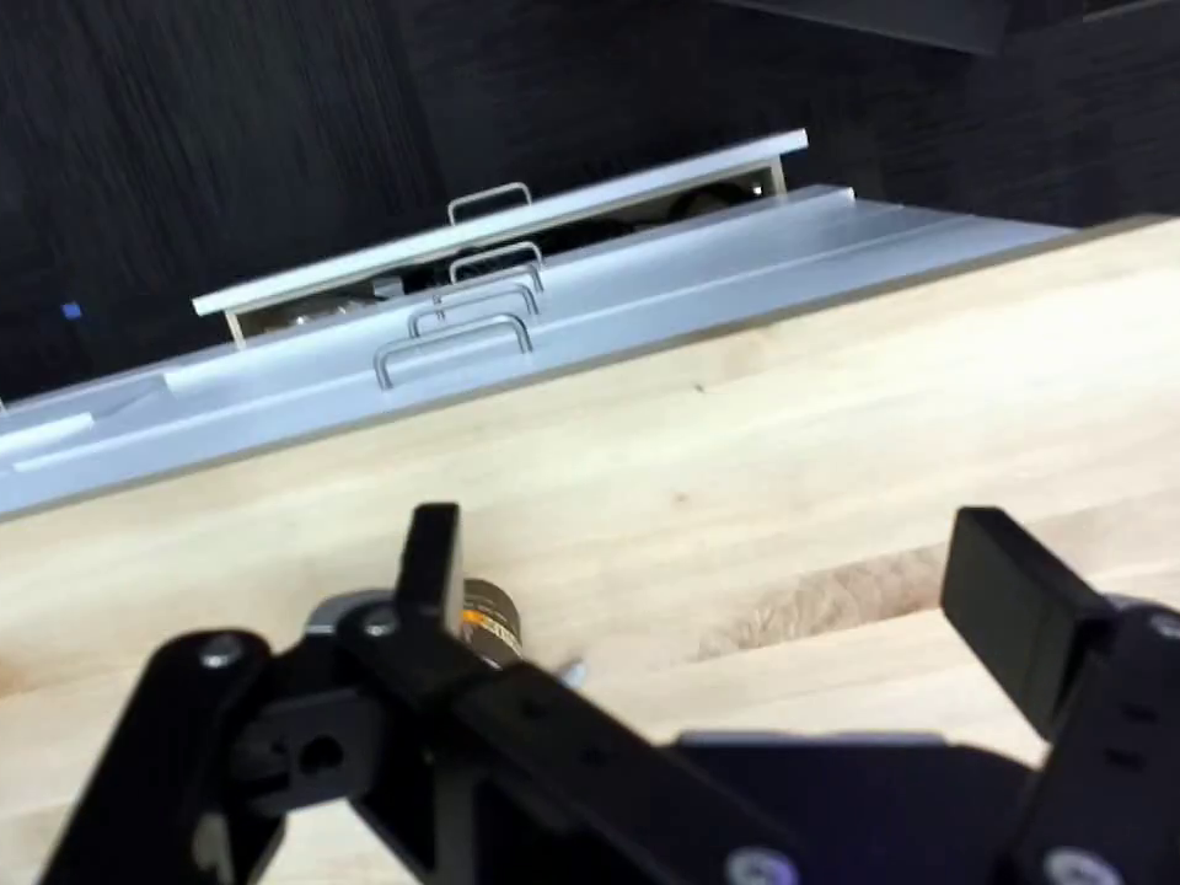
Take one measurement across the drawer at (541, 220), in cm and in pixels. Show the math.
True size ≈ 75.3 cm
Edges: (197, 310), (780, 159)
Size in pixels = √((780 − 197)² + (310 − 159)²) = 602 px
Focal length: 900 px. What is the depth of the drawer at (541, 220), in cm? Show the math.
Distance = focal length × true size / size in pixels = 900 × 75.3 / 602 = 112.6 cm
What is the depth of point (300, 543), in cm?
53.4
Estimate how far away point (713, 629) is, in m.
0.55
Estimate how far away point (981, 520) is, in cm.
14.9
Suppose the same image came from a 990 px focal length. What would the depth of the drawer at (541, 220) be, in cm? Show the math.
Distance = focal length × true size / size in pixels = 990 × 75.3 / 602 = 123.8 cm
